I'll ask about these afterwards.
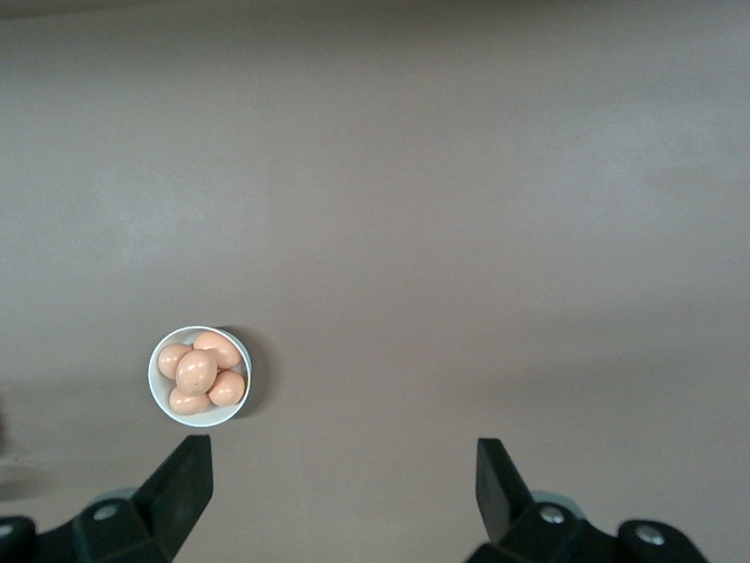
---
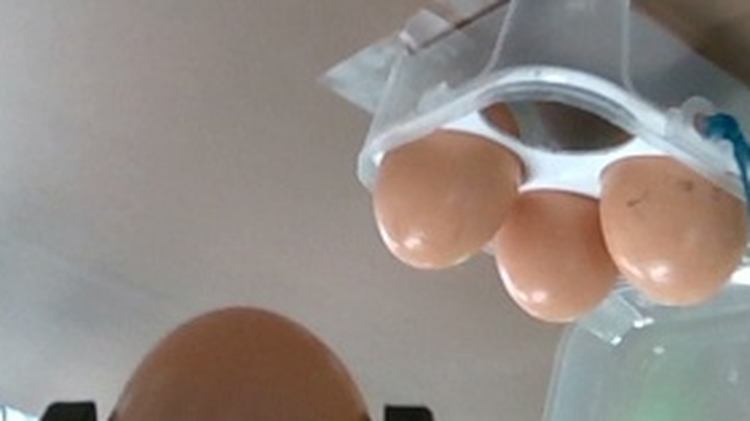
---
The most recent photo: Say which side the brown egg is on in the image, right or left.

right

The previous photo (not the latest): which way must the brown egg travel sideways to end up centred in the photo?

right

